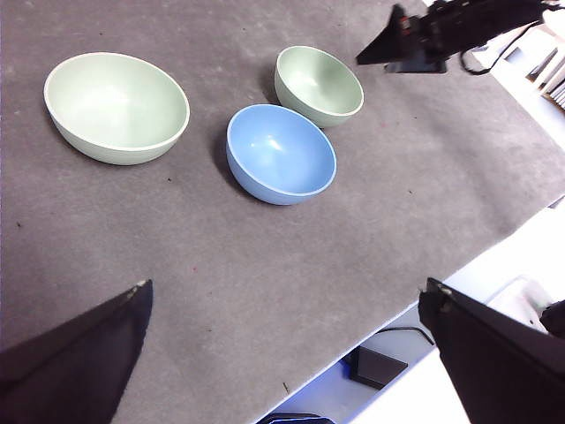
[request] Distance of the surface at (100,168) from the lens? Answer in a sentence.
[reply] The distance from the camera to the surface at (100,168) is 0.431 metres.
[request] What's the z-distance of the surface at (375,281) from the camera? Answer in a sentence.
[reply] The surface at (375,281) sits 0.489 metres from the camera.
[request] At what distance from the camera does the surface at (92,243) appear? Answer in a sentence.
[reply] Seen from the camera, the surface at (92,243) lies at a depth of 0.383 metres.
